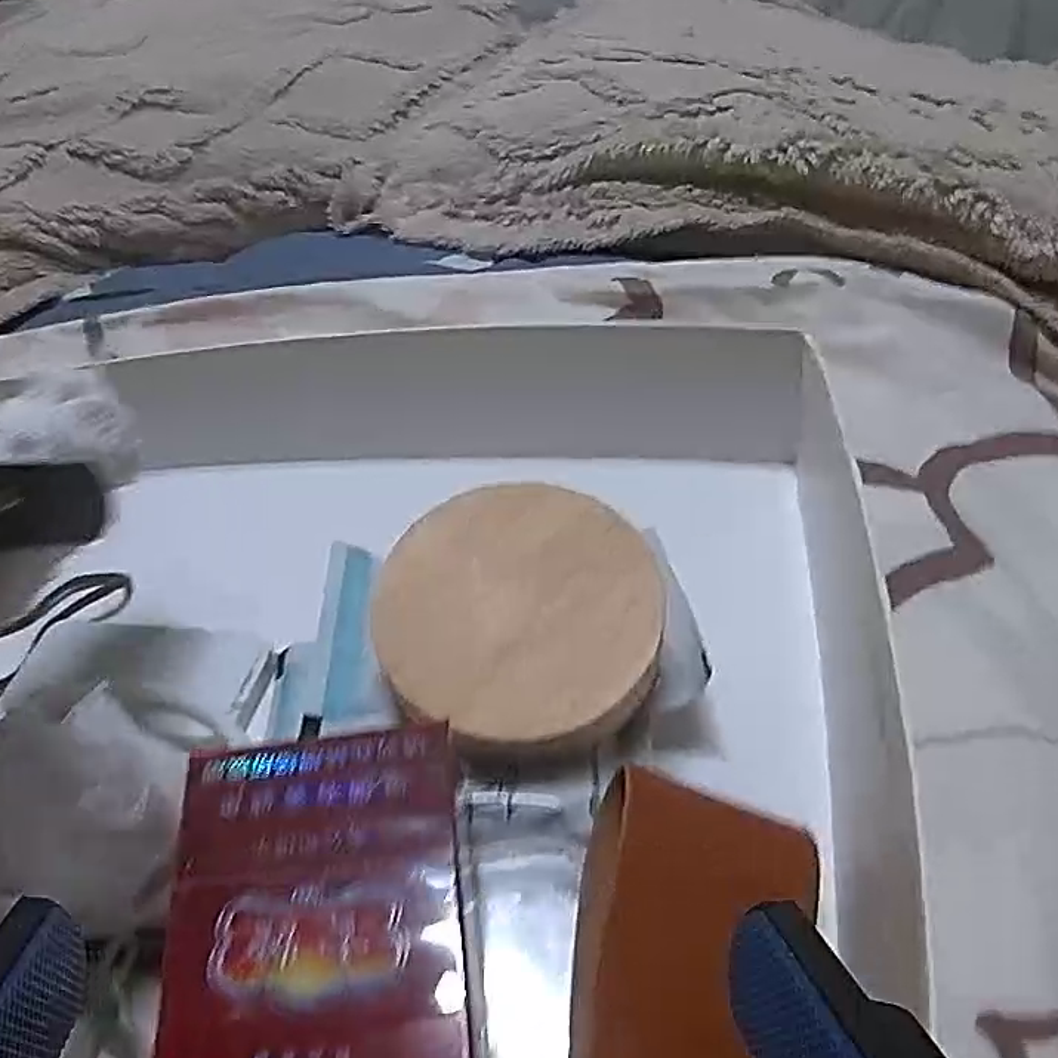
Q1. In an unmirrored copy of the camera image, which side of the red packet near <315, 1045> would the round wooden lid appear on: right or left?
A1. Right

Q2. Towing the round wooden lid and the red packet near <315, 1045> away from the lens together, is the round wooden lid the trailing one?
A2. No

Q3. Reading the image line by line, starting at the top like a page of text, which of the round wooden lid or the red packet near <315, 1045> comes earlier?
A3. The round wooden lid

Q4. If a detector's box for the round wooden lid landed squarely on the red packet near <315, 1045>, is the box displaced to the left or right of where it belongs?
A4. Left

